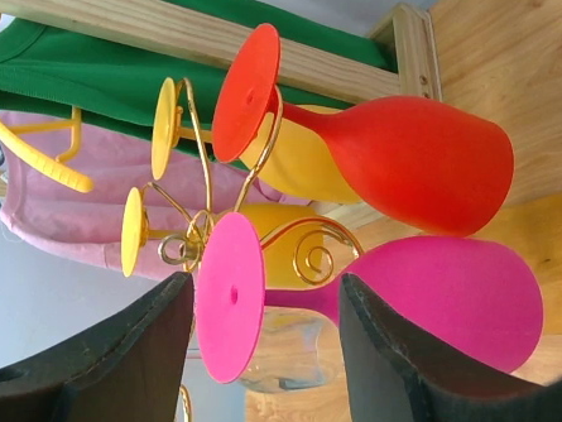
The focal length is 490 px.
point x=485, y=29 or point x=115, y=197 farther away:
Point x=115, y=197
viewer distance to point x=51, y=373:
7.5 cm
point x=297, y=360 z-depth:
40.7 cm
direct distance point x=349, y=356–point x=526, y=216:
38.7 cm
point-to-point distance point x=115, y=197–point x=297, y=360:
46.8 cm
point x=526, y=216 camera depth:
45.0 cm
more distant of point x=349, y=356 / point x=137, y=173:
Point x=137, y=173
